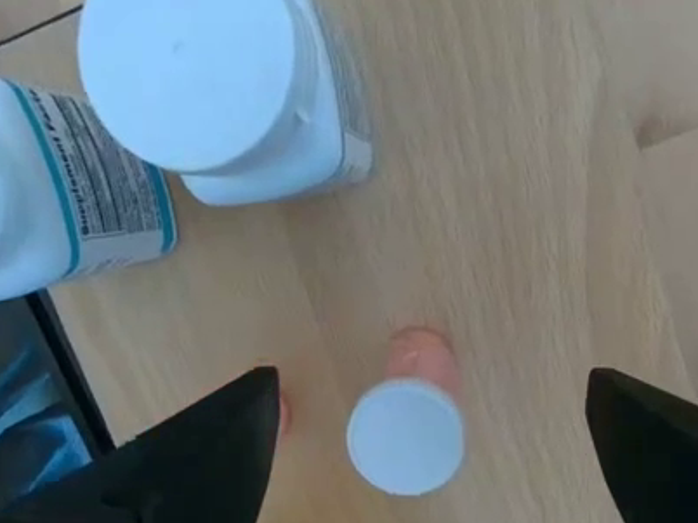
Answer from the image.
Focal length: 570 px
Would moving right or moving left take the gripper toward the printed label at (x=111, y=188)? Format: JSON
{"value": "left"}
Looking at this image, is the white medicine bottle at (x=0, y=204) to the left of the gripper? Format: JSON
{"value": true}
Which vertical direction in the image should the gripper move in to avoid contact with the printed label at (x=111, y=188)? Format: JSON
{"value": "down"}
